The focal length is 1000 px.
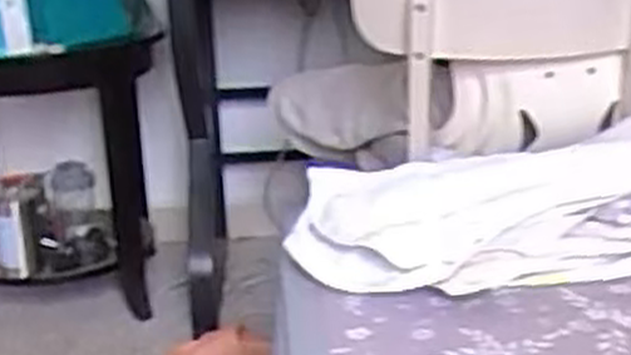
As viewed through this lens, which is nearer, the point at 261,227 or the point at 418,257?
the point at 418,257

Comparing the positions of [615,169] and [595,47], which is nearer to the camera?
[615,169]

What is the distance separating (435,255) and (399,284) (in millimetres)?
46

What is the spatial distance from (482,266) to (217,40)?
58.19 inches

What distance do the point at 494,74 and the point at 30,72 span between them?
94.8cm

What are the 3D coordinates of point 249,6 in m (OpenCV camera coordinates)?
(-0.144, -0.370, 2.181)

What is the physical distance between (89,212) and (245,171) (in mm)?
536

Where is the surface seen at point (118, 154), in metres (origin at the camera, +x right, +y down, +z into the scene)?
(-0.417, -0.048, 2.142)

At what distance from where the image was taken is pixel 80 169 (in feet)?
6.781

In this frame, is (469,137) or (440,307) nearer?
(440,307)

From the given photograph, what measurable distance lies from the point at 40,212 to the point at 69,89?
0.327 m

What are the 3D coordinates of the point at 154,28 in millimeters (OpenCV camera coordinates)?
(-313, -292, 1975)

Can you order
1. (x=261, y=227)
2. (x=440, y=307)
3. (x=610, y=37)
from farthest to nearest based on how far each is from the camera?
(x=261, y=227) > (x=610, y=37) > (x=440, y=307)

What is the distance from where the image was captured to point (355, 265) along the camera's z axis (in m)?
1.008

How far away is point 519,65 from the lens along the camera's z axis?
1321mm

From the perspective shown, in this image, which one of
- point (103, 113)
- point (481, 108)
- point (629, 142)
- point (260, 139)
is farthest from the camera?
point (260, 139)

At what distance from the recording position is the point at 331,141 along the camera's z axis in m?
1.787

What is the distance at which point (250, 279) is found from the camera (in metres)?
2.373

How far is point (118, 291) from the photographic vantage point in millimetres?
2142

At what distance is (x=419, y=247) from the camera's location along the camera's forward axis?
0.967 metres

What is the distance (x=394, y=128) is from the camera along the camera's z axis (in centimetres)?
163.1

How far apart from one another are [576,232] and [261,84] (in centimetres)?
143.9

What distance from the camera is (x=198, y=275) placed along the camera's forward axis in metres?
2.067
